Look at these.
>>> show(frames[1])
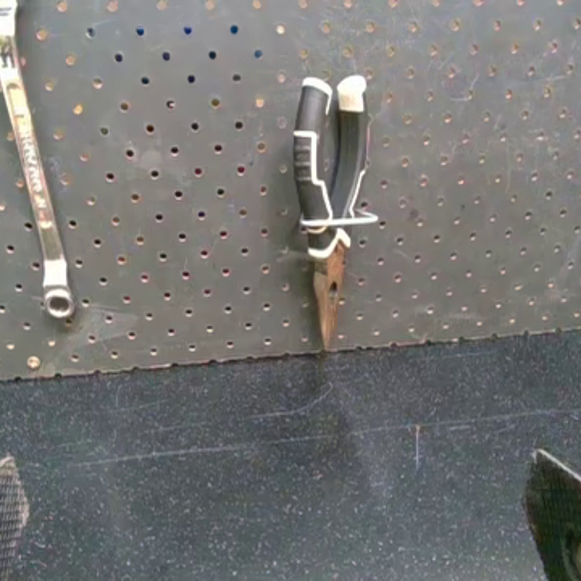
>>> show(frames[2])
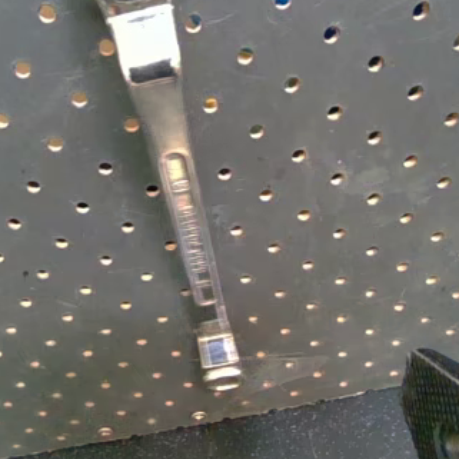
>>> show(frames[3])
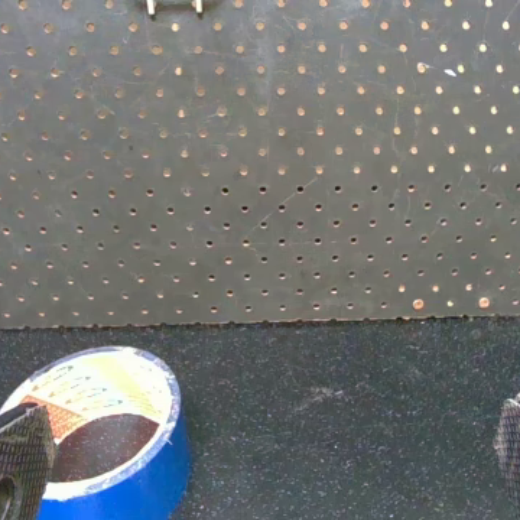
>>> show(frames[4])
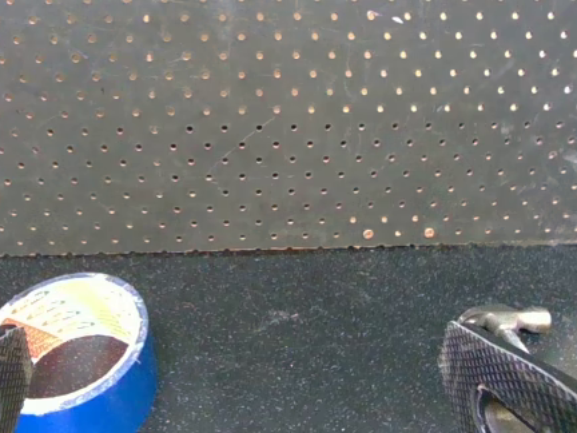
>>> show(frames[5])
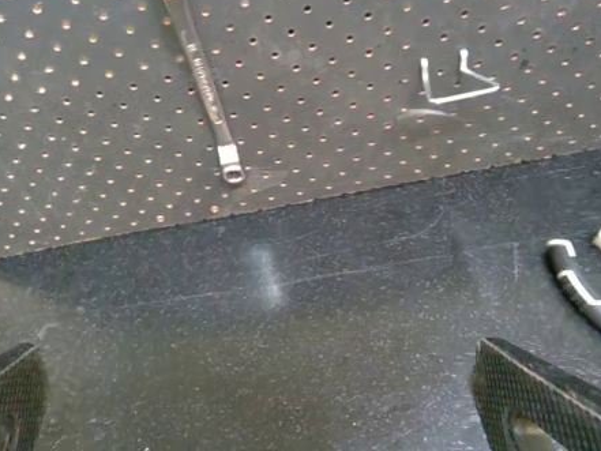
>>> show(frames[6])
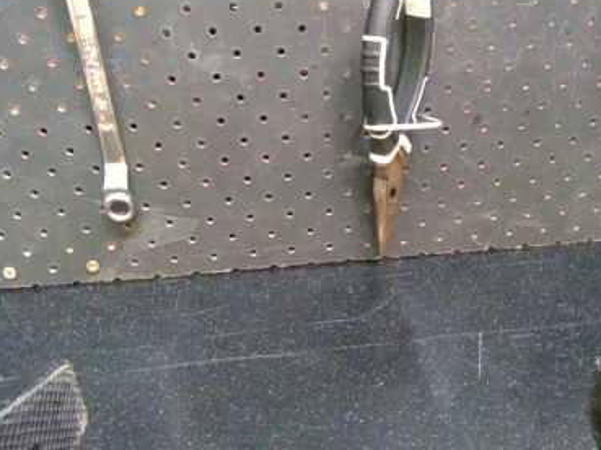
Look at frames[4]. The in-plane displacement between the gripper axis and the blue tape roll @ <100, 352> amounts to 0.089 m left and 0.146 m down.
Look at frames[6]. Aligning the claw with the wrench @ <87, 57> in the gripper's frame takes 0.144 m left and 0.014 m up.
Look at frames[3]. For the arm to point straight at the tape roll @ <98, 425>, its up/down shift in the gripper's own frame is 0.146 m down.
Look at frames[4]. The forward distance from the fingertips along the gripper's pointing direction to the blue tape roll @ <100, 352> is 0.124 m.
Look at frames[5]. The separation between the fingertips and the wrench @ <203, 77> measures 0.250 m.
